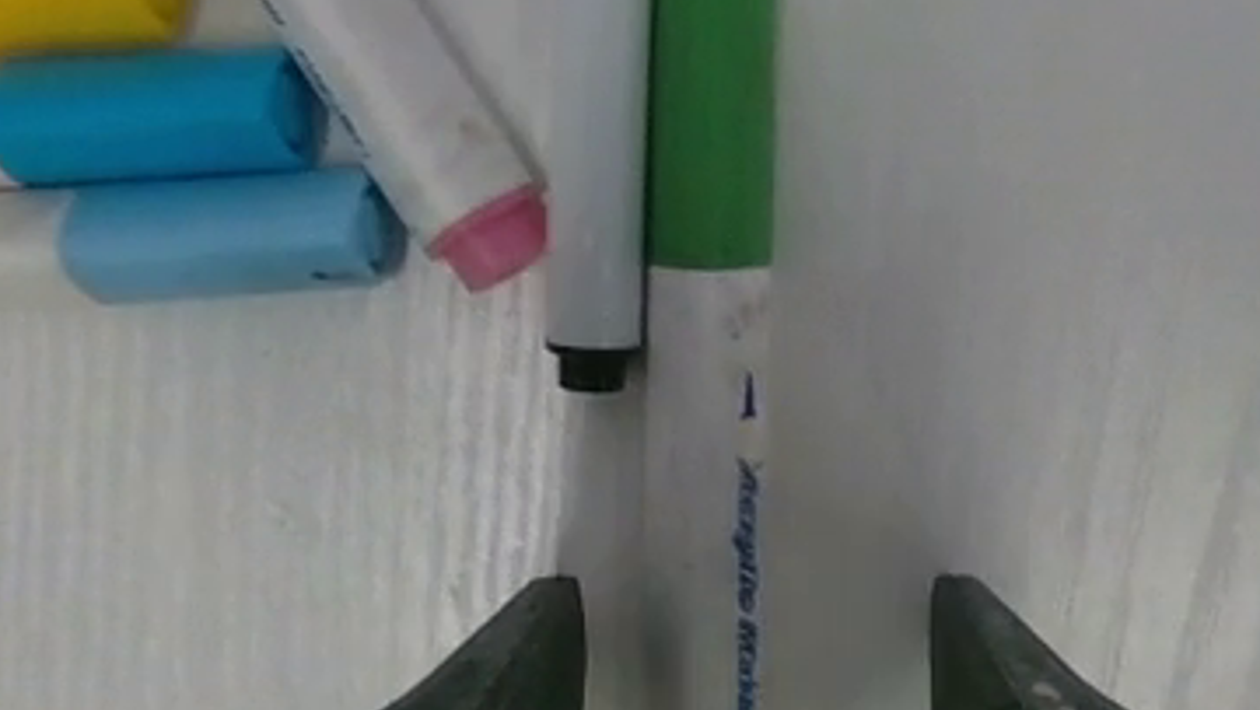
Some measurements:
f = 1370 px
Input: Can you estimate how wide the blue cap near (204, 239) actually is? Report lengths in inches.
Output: 0.4in
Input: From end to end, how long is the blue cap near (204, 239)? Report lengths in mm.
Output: 33mm
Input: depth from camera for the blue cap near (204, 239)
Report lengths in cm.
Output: 13.4cm
